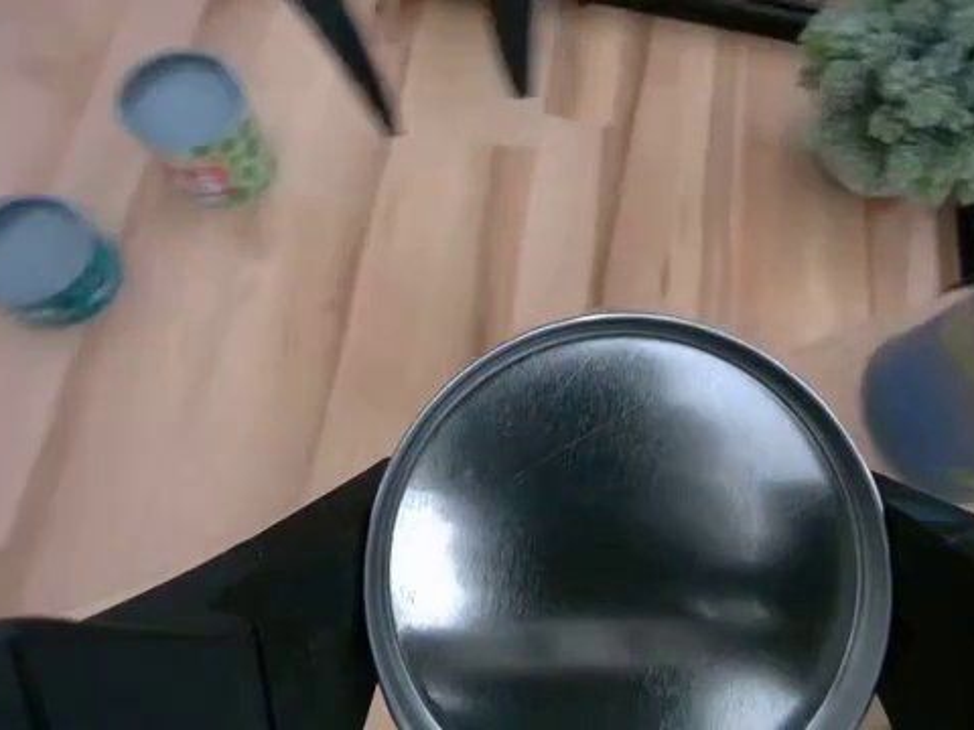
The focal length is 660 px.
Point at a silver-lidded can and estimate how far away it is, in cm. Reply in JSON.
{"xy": [628, 568], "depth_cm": 8.9}
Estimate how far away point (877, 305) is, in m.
0.43
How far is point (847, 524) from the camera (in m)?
0.09
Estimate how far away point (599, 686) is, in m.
0.09
